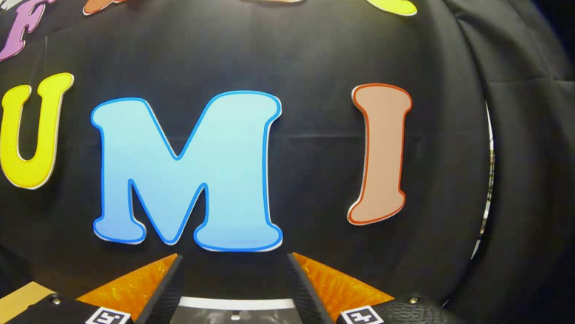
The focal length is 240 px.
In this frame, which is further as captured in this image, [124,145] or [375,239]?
[375,239]

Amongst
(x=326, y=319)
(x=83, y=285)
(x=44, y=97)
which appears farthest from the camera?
(x=83, y=285)

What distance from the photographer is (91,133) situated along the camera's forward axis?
0.317 m

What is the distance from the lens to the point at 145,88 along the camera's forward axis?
337mm

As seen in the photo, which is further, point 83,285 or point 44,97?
point 83,285

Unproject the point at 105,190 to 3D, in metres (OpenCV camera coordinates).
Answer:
(-0.314, 0.059, 0.321)

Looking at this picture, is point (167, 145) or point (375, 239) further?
point (375, 239)

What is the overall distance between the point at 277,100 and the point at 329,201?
0.707 ft

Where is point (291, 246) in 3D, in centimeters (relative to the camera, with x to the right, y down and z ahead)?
(1.3, 16.8, 39.6)

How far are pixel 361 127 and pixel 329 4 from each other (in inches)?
12.68

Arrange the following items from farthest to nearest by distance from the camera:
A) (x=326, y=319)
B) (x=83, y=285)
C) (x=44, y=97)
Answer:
(x=83, y=285), (x=44, y=97), (x=326, y=319)

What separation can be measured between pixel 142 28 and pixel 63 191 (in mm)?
418

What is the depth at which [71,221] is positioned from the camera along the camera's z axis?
312mm

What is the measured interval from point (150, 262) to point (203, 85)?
38.1 cm

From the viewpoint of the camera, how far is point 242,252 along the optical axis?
1.227ft

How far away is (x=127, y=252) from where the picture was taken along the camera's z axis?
340mm

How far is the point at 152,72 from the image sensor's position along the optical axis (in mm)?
340

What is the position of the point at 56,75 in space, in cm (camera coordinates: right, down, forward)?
(-48.6, -22.2, 29.0)

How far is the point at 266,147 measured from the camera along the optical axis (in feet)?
1.221

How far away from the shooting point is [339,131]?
0.402 meters

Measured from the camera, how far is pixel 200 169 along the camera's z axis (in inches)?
13.74

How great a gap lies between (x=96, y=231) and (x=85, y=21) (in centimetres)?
56.2

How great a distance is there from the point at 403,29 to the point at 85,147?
30.02 inches
